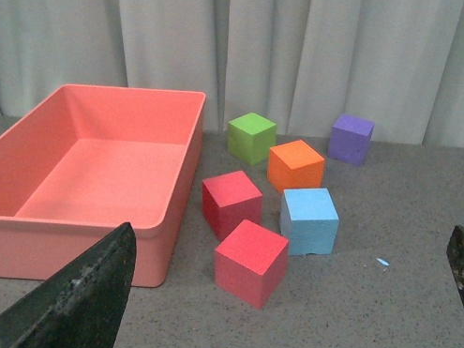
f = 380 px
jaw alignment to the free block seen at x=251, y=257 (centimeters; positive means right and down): -1.1, 20.5
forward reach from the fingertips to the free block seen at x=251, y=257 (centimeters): 21.3
